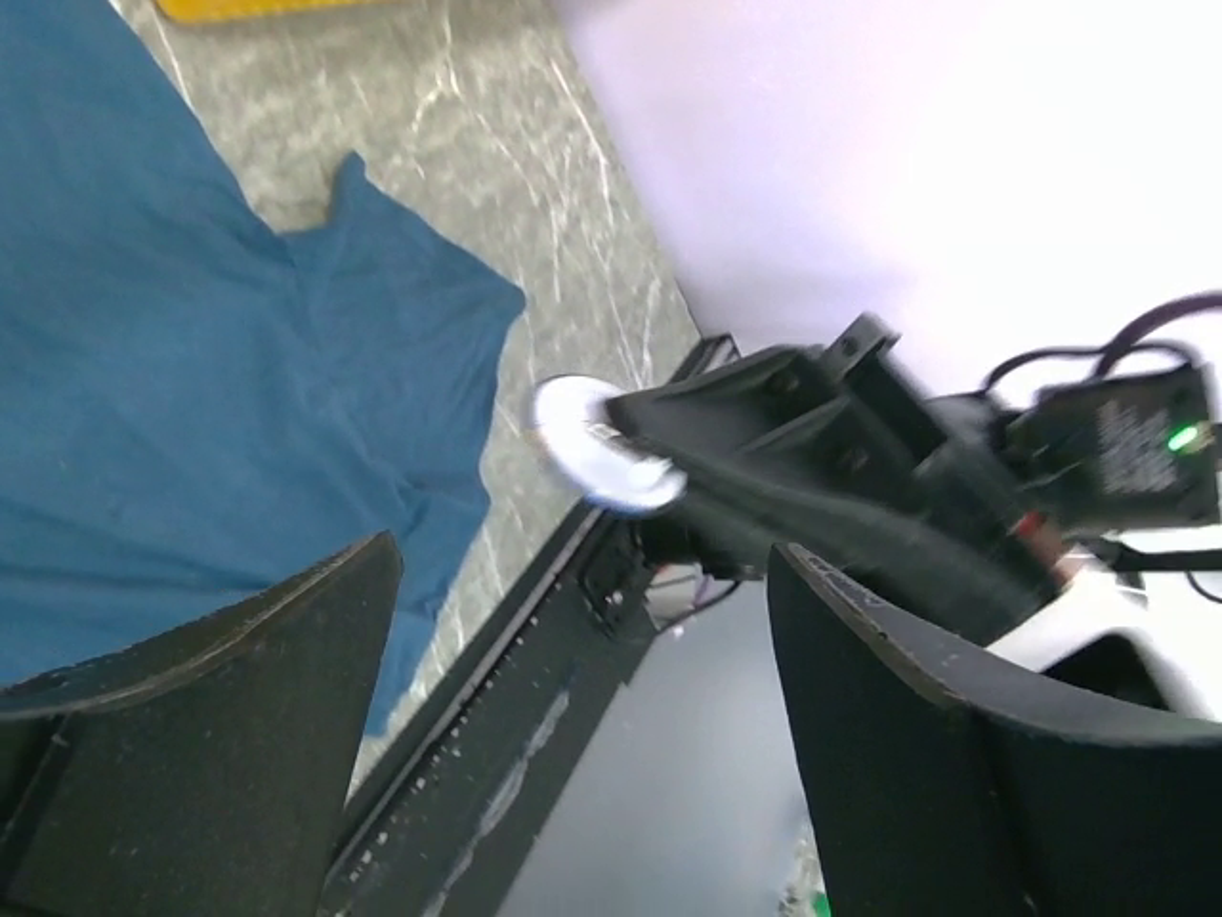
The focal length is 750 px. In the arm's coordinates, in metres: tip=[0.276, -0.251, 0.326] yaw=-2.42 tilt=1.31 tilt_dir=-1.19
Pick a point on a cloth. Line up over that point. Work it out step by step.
Cloth: at (235, 400)
Going straight down, the gripper lands at: (77, 607)
Offset right in the picture ≈ 0.056 m
Offset up in the picture ≈ 0.116 m
Picture right, in the arm's axes = (cos(yaw), sin(yaw)) = (cos(-2.42), sin(-2.42)) = (-0.751, -0.661)
Picture up, in the arm's axes = (-sin(yaw), cos(yaw)) = (0.661, -0.751)
Move = offset right · picture right + offset up · picture up = 0.056 · (-0.751, -0.661) + 0.116 · (0.661, -0.751) = (0.035, -0.124) m
Target = tip + move = (0.276, -0.251) + (0.035, -0.124) = (0.311, -0.375) m
Distance to move = √(0.035² + (-0.124)²) = 0.129 m
Lined up already (within 0.02 m)? 0.129 ≥ 0.02, so no
